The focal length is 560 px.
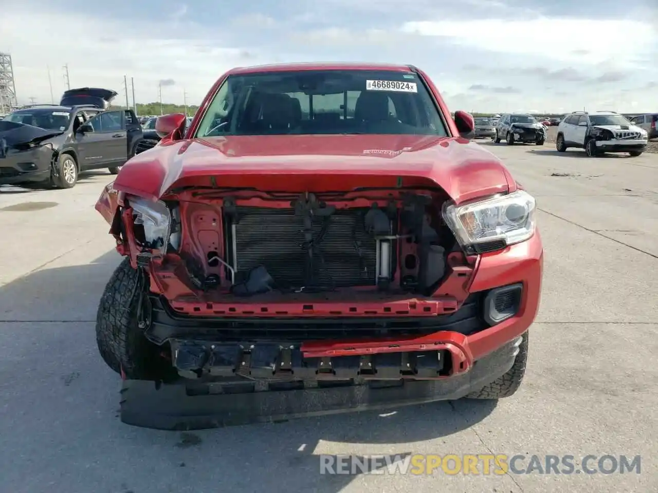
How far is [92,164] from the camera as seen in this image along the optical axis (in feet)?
39.8

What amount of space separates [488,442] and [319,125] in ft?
6.85

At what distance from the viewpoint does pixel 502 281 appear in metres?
2.32

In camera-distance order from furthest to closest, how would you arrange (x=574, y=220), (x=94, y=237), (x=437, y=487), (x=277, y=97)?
(x=574, y=220)
(x=94, y=237)
(x=277, y=97)
(x=437, y=487)

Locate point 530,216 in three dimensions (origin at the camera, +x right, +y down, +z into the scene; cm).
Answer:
(89, -13, 250)

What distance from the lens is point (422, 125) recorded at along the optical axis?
3.62 m

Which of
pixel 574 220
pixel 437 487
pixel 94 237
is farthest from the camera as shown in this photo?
pixel 574 220

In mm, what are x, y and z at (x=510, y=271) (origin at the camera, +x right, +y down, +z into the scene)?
(751, 105, 2330)

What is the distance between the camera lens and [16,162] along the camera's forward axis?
34.2 ft

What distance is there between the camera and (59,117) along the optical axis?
11656mm

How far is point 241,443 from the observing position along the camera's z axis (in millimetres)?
2691

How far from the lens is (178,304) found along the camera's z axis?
229 centimetres

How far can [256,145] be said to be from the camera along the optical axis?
9.46ft

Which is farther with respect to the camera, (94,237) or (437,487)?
(94,237)

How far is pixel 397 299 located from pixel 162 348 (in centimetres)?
108

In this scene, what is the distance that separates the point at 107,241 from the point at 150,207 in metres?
4.64

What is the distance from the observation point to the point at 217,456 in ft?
8.46

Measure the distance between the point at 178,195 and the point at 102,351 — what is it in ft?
3.35

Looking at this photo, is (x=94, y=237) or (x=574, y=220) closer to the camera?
(x=94, y=237)

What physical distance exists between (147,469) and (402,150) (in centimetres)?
186

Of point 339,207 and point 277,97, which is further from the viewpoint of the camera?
point 277,97

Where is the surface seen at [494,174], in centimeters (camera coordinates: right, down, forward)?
(72, -31, 243)

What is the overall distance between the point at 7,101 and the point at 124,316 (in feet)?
238
